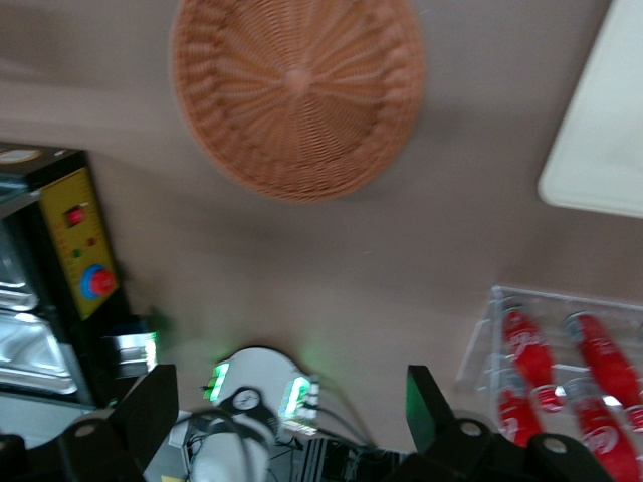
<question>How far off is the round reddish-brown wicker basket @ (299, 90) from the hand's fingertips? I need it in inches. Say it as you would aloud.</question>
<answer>sixteen inches</answer>
